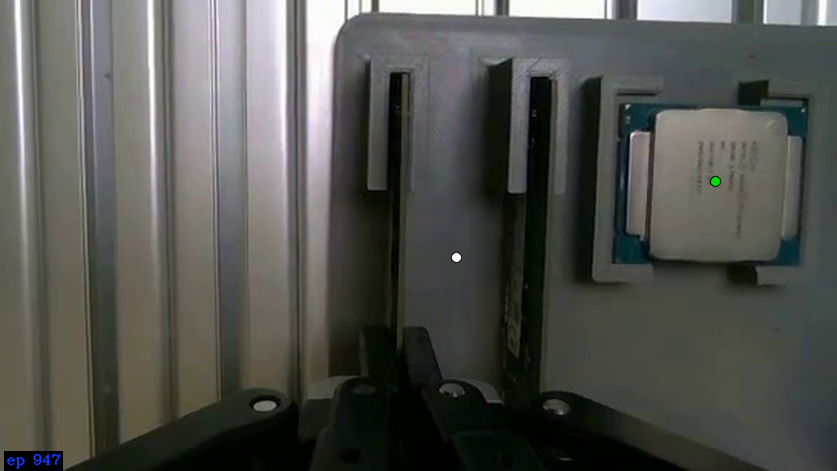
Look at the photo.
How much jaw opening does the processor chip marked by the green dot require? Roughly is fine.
The real width of the processor chip marked by the green dot is roughly 38 mm.
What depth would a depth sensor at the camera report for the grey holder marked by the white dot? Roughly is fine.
In camera coordinates, the grey holder marked by the white dot has a depth of 176 mm.
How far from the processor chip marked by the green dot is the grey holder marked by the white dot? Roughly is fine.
The straight-line distance between the grey holder marked by the white dot and the processor chip marked by the green dot is 73 mm.
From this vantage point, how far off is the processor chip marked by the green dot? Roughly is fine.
The processor chip marked by the green dot has a depth from the camera of 163 mm.
